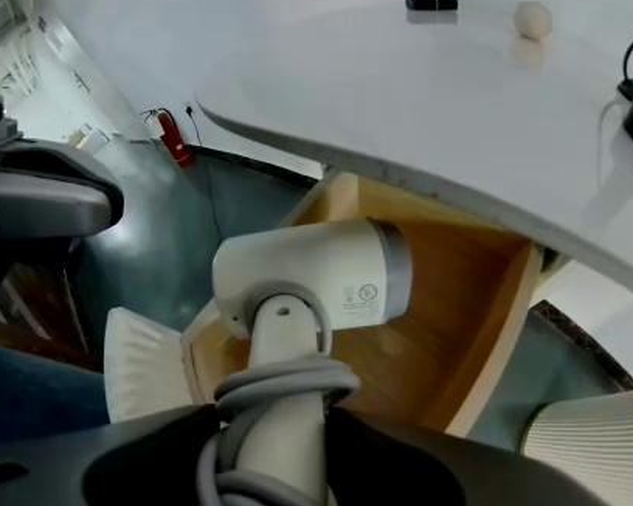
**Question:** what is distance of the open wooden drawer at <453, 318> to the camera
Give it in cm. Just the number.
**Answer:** 26

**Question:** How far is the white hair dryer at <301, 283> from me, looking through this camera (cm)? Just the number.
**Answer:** 12

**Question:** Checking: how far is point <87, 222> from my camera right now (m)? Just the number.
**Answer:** 0.09

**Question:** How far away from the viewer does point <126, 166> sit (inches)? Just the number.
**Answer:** 84

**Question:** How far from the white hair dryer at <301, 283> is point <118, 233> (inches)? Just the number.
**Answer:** 80

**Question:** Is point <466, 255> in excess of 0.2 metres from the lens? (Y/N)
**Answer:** Y

